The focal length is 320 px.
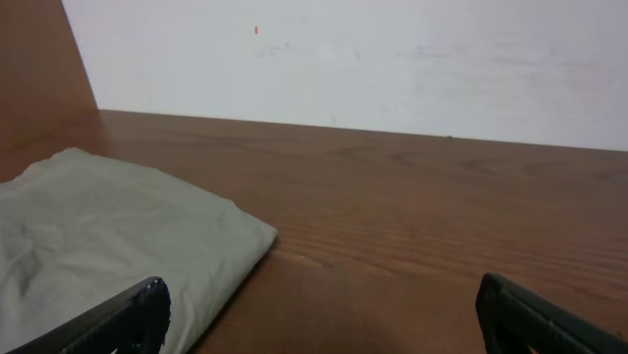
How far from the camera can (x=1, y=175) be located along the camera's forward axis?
0.46 m

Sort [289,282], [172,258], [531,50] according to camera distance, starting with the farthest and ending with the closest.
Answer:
1. [531,50]
2. [289,282]
3. [172,258]

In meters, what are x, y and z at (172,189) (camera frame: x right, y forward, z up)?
(-0.142, 0.324, -0.013)

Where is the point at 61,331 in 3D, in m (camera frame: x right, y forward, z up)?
(-0.050, 0.063, -0.030)

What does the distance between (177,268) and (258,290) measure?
78mm

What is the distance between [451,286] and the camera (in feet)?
1.00

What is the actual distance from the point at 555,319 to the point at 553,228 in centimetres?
39.9

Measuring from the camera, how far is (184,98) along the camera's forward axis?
25.35 inches

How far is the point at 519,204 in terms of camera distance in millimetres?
422

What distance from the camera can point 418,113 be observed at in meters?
0.59

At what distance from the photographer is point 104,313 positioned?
72 mm

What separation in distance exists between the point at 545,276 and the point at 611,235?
0.440ft

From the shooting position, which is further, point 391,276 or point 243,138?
point 243,138

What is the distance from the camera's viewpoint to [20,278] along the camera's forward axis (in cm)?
21.7

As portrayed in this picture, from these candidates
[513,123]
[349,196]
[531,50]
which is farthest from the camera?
[513,123]

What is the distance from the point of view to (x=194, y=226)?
0.959ft

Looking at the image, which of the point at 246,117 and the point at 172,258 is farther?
the point at 246,117

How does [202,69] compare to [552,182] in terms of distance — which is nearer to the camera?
[552,182]

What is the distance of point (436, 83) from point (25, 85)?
2.313ft

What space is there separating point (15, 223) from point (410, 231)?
0.38 metres

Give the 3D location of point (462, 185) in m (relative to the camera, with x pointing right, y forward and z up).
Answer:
(0.212, 0.460, -0.013)

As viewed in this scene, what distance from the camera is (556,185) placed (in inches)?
18.34

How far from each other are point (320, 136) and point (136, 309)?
52.5 centimetres
